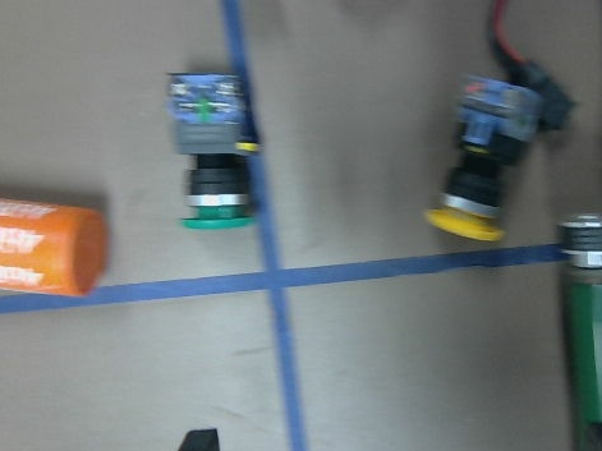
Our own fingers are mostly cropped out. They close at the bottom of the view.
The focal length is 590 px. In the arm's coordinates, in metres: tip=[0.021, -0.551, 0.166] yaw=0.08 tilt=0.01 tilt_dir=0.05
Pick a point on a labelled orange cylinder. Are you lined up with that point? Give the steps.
Labelled orange cylinder: pixel (12, 244)
Spot straight below the gripper: (371, 293)
Gap right in the picture ≈ -0.174 m
Gap up in the picture ≈ 0.038 m
Picture right, in the arm's axes = (cos(yaw), sin(yaw)) = (cos(0.08), sin(0.08)) = (0.997, 0.080)
Picture up, in the arm's axes = (-sin(yaw), cos(yaw)) = (-0.080, 0.997)
Move = gap right × picture right + gap up × picture up = -0.174 × (0.997, 0.080) + 0.038 × (-0.080, 0.997) = (-0.177, 0.024) m
New position = tip + move = (0.021, -0.551) + (-0.177, 0.024) = (-0.156, -0.527) m
Distance to move = √((-0.177)² + 0.024²) = 0.179 m
Lined up (within 0.02 m)? 0.179 ≥ 0.02, so no
